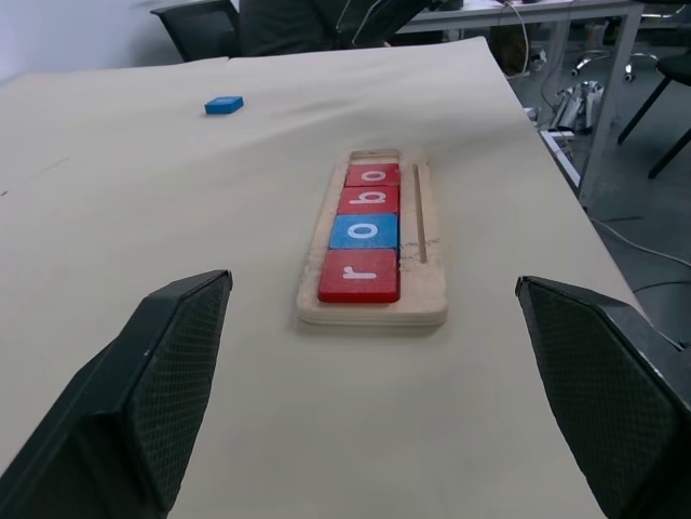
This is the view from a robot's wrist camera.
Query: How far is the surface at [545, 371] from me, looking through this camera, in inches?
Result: Around 3.5 in
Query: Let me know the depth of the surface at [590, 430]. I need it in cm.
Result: Around 7.3 cm
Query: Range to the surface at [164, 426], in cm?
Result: Around 6.6 cm
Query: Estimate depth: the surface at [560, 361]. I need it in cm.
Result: Around 8.3 cm
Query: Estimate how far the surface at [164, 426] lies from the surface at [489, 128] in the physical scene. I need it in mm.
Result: Around 331 mm
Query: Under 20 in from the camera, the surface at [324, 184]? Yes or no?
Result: Yes
